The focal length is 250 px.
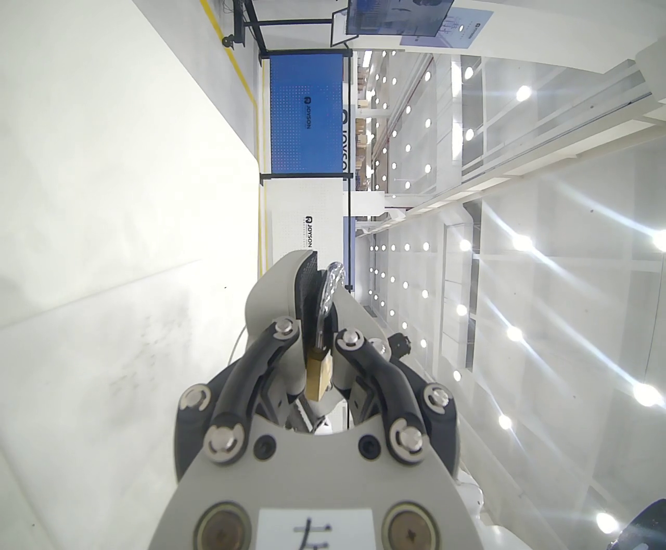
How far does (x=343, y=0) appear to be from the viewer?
7.119 ft

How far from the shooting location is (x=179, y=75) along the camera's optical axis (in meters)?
0.300

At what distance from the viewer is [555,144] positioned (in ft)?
13.139

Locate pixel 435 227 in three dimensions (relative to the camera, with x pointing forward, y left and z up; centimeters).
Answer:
(731.6, -329.2, 136.8)

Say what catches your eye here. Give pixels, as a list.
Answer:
- steel shackle (331,292)

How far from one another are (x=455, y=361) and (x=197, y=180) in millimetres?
7878

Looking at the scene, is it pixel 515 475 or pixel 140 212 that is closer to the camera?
pixel 140 212

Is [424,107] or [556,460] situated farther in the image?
[424,107]

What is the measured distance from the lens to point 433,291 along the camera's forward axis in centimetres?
750.3

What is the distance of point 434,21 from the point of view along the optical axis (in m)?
1.891

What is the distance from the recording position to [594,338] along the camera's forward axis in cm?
396.8

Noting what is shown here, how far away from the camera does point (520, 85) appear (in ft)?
14.052

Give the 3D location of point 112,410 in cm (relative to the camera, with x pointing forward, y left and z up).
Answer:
(21.7, 19.7, -12.6)

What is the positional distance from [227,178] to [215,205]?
81 mm

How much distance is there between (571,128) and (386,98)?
17.024 ft

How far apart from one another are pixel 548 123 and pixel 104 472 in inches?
249.73

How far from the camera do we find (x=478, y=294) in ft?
20.133

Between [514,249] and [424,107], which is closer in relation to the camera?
[514,249]
